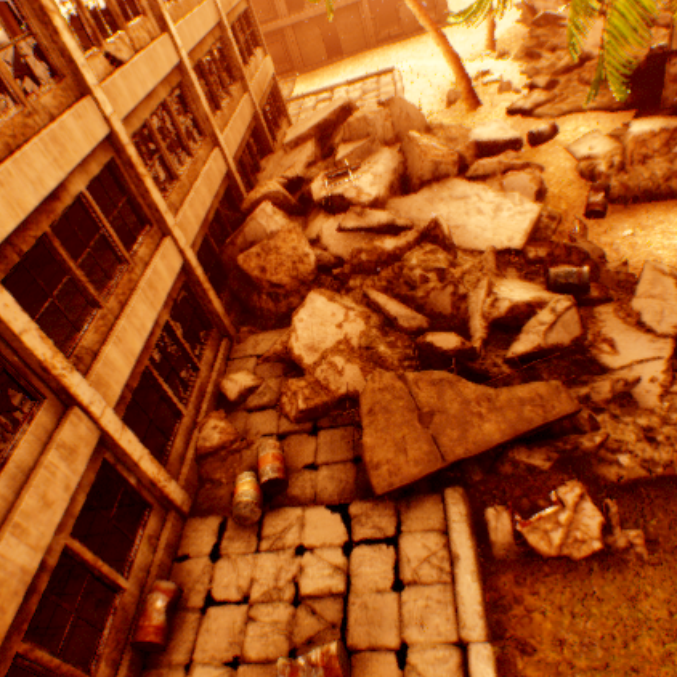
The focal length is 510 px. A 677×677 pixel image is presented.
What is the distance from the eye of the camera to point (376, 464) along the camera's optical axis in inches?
345

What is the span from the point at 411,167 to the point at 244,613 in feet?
40.7

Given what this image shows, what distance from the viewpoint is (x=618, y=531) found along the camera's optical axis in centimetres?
751

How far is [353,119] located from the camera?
53.4ft

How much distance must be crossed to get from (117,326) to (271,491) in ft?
13.7

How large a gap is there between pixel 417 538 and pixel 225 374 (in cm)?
594

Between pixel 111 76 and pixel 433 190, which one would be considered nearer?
pixel 111 76

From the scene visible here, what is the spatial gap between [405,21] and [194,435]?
1272 inches

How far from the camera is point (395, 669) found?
6.99 meters

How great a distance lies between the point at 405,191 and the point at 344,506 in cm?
1000

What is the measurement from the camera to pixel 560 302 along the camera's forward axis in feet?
32.5

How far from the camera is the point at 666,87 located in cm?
1423

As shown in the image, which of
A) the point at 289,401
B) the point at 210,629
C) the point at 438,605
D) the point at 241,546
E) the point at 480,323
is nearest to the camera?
the point at 438,605

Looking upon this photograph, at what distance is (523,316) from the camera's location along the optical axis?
10361 mm

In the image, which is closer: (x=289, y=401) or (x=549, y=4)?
(x=289, y=401)

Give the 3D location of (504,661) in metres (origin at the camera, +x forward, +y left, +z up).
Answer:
(6.86, -2.25, -4.39)

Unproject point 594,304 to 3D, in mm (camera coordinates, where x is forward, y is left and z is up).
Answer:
(11147, -5502, 729)

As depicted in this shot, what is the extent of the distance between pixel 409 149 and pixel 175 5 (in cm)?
759

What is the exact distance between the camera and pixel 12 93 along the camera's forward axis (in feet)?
26.1

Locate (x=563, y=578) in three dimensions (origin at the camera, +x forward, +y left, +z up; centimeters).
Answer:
(744, -329, -351)

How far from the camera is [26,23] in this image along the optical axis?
8603 millimetres

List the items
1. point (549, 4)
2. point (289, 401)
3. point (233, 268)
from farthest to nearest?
1. point (549, 4)
2. point (233, 268)
3. point (289, 401)

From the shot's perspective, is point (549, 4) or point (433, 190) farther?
point (549, 4)
